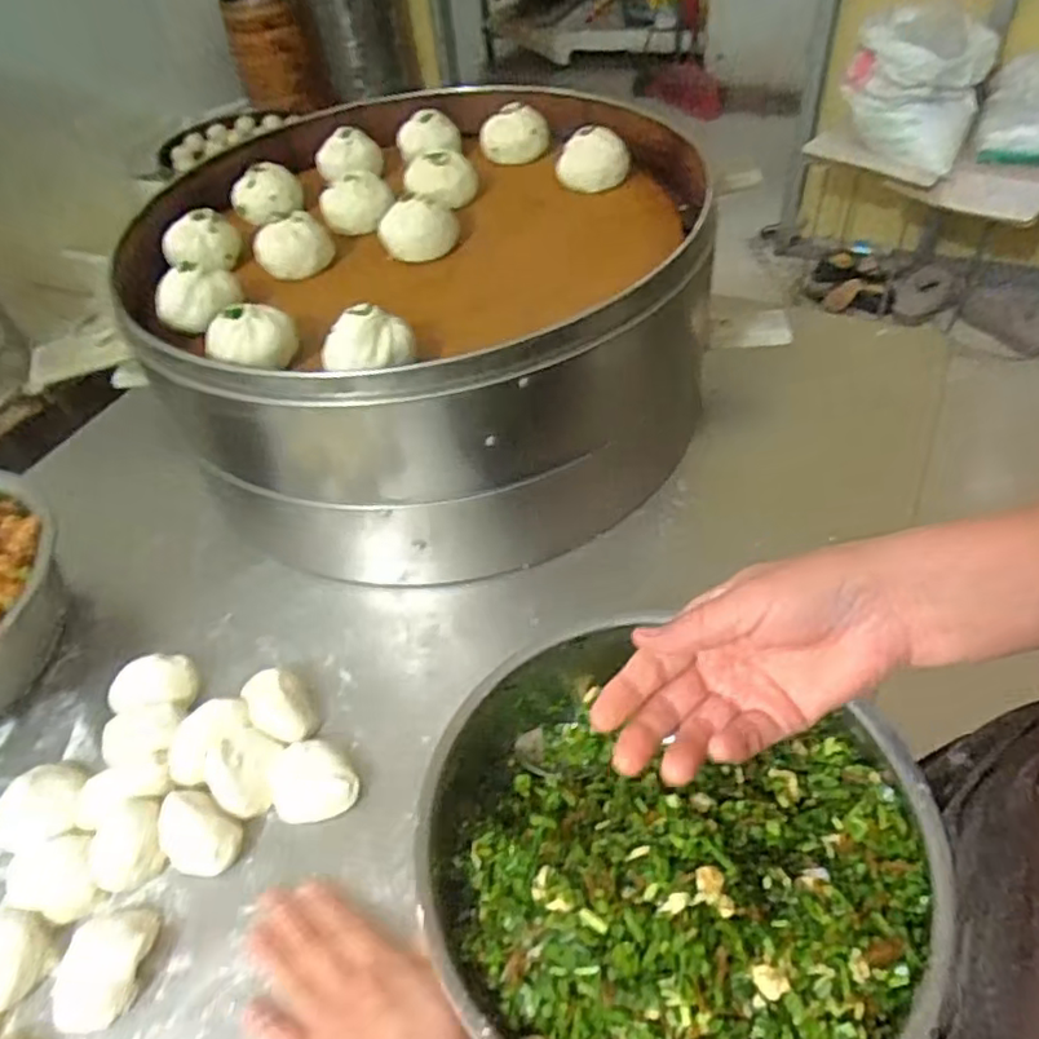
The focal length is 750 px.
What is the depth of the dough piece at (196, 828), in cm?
47.0
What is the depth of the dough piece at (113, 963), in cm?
42.0
